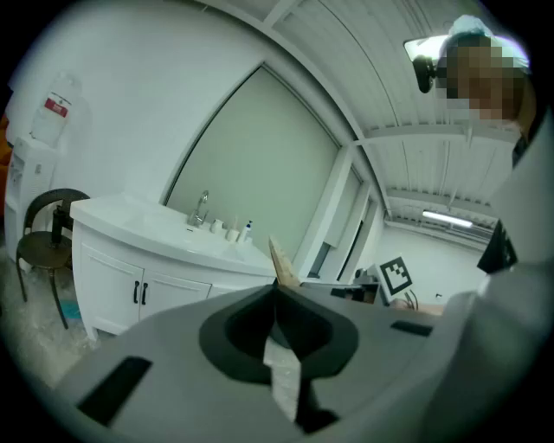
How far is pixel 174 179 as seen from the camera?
2.689 feet

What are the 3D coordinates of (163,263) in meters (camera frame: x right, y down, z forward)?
(-0.435, 0.162, 0.395)

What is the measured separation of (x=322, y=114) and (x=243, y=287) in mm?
2077

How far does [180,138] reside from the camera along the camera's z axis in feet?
2.17

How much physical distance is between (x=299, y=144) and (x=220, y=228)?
4.120ft

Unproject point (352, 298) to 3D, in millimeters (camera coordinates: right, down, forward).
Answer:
(116, 118, 167)

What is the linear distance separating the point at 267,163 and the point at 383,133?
67.83 inches

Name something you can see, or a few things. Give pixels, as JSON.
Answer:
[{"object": "pack", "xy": [283, 262]}, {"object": "counter", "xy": [130, 220]}]

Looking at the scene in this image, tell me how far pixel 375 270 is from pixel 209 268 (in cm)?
57.1

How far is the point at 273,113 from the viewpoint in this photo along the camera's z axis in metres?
1.12

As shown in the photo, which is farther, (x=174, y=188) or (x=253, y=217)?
(x=253, y=217)

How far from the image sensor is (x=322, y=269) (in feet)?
7.90

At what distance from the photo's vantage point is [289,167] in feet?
4.51

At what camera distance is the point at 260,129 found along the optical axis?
1.10 m

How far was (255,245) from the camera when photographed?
4.413 ft

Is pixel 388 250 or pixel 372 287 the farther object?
pixel 388 250

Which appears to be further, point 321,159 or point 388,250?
point 388,250

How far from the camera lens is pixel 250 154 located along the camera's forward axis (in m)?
1.11
